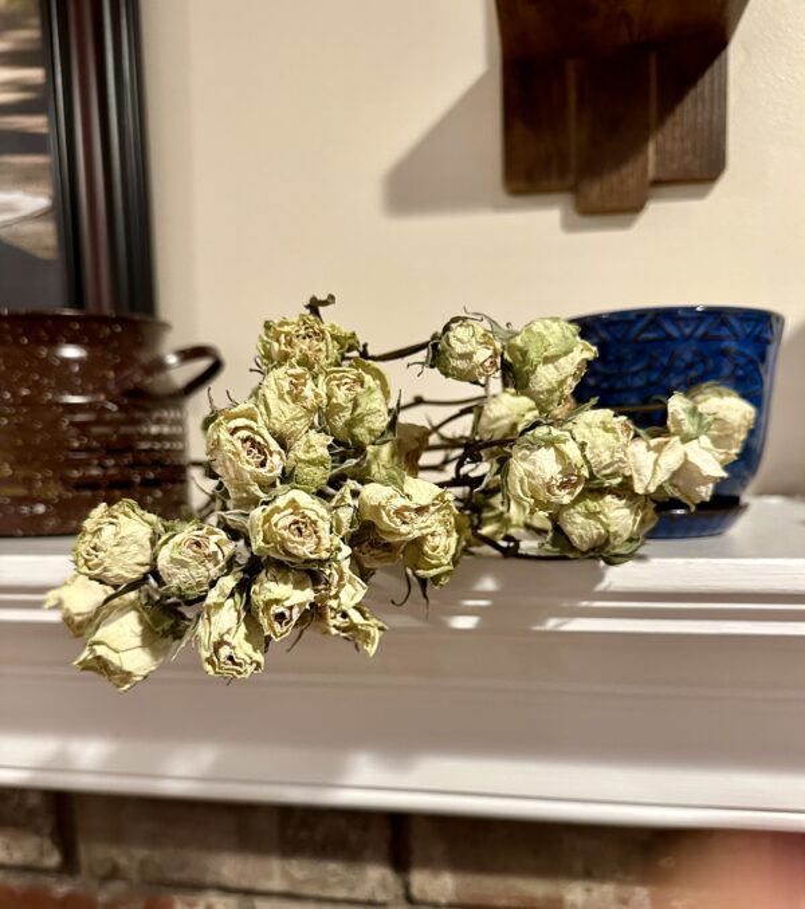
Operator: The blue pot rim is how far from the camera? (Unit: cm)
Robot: 66.9 centimetres
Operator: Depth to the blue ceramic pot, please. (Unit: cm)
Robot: 67.3 centimetres
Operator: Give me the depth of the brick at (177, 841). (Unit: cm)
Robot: 79.9 centimetres
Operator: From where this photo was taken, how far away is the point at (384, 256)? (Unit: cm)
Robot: 88.2 centimetres
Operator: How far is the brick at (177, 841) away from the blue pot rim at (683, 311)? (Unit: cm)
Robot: 52.6 centimetres
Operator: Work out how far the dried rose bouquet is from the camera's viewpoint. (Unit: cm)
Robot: 55.9 centimetres
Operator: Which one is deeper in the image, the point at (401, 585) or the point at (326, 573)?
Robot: the point at (401, 585)
